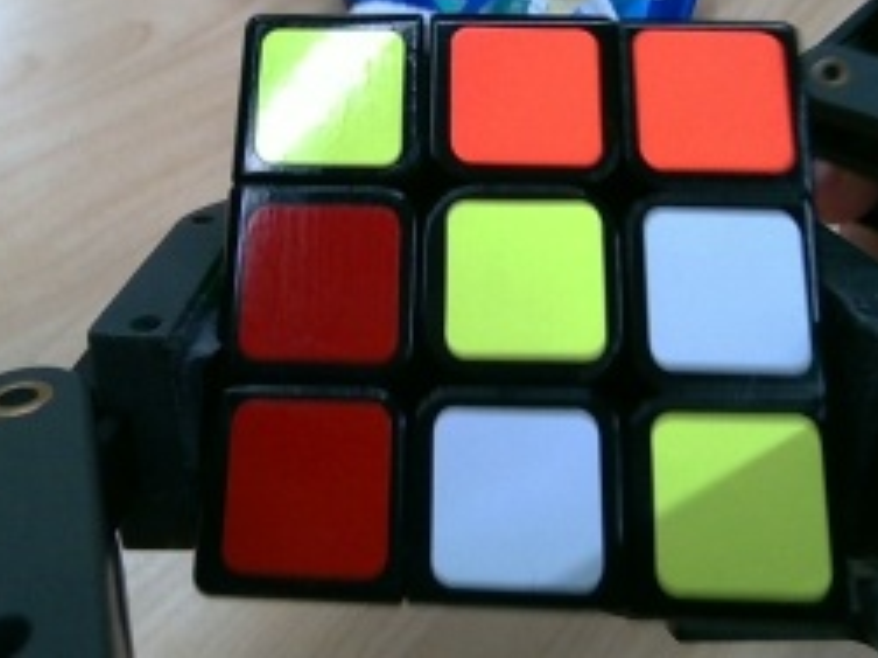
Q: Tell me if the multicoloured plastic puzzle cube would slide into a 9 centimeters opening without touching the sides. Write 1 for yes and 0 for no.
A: 1
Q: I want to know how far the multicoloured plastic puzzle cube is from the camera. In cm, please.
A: Approximately 7.5 centimeters.
